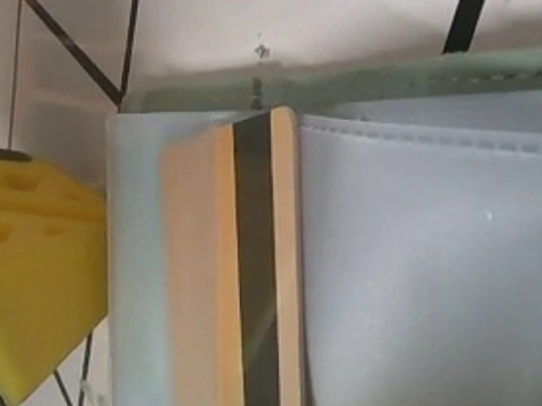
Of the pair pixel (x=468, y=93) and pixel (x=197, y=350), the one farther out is pixel (x=197, y=350).
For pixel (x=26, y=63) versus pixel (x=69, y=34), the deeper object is pixel (x=26, y=63).
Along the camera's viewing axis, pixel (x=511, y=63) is eight centimetres out.
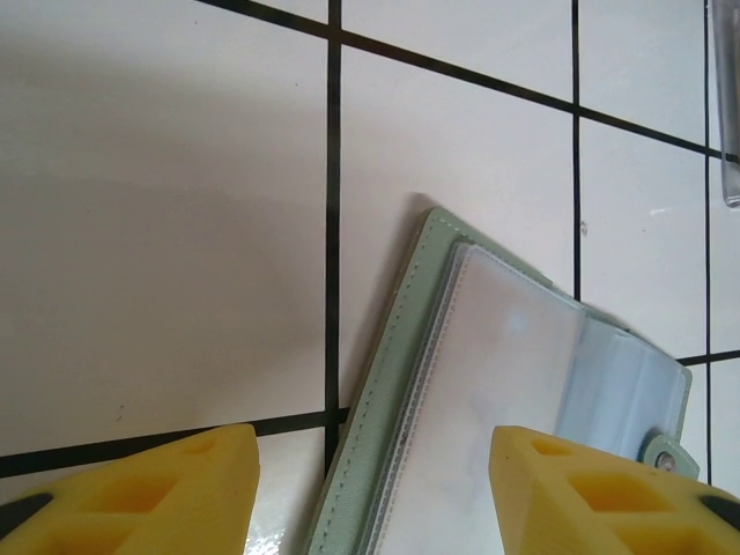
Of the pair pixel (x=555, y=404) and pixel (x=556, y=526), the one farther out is pixel (x=555, y=404).
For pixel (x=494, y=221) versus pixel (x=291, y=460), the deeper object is pixel (x=494, y=221).
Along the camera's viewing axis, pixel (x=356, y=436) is twelve centimetres out.
